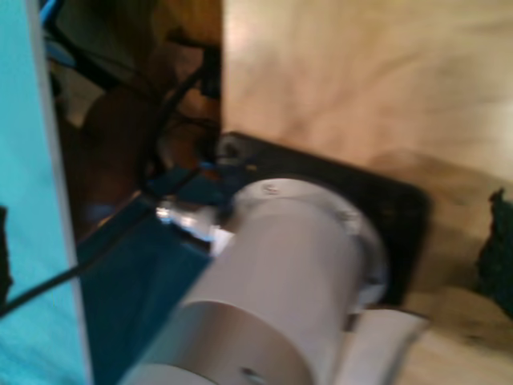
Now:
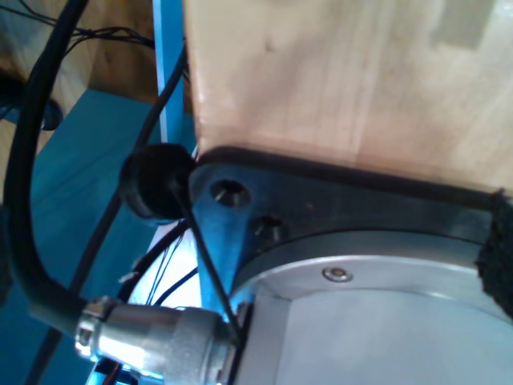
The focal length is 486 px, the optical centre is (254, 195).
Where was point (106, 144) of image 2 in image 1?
hidden
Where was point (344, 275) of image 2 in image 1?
[274, 190]
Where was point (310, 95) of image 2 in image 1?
[263, 110]
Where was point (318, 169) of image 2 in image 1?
[266, 142]
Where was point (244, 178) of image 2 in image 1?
[238, 143]
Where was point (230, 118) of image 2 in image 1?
[236, 117]
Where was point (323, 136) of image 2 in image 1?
[268, 128]
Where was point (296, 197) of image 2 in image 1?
[257, 154]
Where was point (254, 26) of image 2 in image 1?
[245, 83]
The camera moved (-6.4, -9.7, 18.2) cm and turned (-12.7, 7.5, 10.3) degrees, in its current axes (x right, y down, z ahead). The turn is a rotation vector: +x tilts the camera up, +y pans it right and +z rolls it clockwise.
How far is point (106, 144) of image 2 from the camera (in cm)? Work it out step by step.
Match in image 1: hidden, so can't triangulate
Depth by eye ≈ 120.4 cm
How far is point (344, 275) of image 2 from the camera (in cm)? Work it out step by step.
Match in image 1: (274, 190)
Lens distortion: small
Without the rotation = (274, 190) rotated by (12.7, -7.5, -10.3) degrees = (199, 83)
Parallax in y = 83 − 275 = -192 px
Pixels from centre = 83 − 195 = -112 px
Depth = (focal length × move down − pixels from centre × move ahead) / parallax = (486 × (-9.7) − (-112) × 18.2) / (-192) = (-4714.2 − (-2038.4)) / (-192) = -2675.8 / (-192) = 13.9 cm
